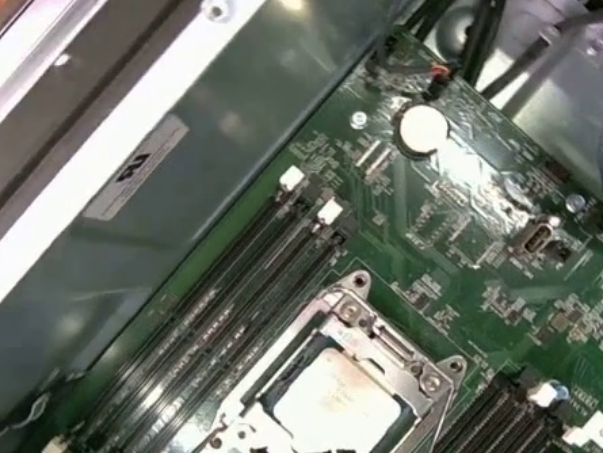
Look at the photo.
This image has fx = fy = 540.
(1) Checking: how far is the cpu at [338, 403] from my camera right now?
Solution: Maybe 22.0 centimetres.
(2) Let me know the depth of pixel [186, 124].
Solution: I'd say 13.0 centimetres.
(3) How far does the camera sit from pixel [178, 90]?
Solution: It's about 8.6 centimetres away.
(4) Compared with pixel [590, 139], is pixel [46, 305] farther from the camera?
Solution: No
(5) Who's closer to the camera, pixel [71, 248] or pixel [241, 167]?
Solution: Pretty sure it's pixel [71, 248].
(6) Quick one: depth of pixel [355, 293]?
Solution: Pixel [355, 293] sits about 22.8 centimetres away.
